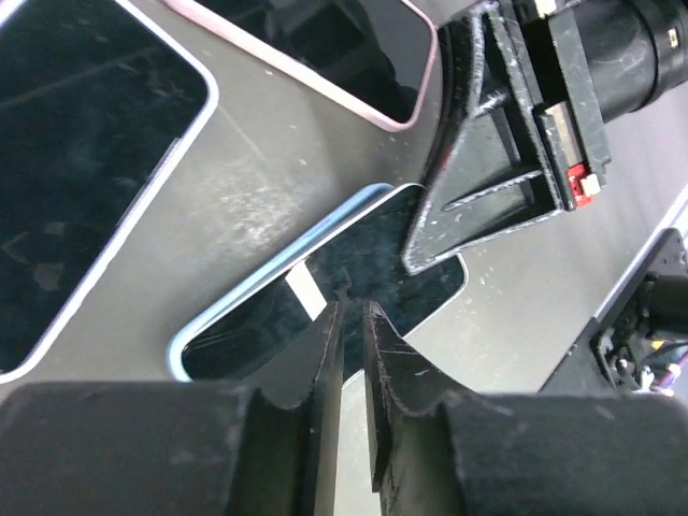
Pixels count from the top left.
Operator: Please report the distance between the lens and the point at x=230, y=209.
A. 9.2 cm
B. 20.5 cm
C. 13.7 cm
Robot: B
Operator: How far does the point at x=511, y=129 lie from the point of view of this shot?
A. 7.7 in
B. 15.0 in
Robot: A
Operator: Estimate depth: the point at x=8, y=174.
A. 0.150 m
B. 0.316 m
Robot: A
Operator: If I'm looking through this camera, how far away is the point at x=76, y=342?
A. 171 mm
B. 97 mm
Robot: A
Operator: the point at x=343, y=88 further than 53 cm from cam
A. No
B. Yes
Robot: A
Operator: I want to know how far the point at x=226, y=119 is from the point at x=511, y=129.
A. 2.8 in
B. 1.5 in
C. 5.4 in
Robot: C
